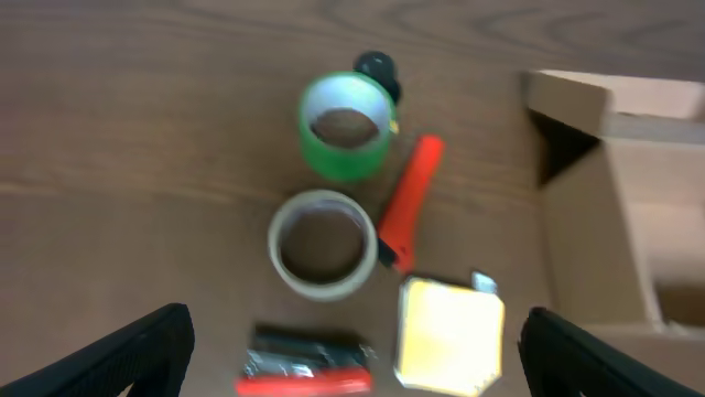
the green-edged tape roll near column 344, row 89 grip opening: 8.6 cm
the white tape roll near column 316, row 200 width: 9.6 cm
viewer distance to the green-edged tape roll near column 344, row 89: 34.3 cm
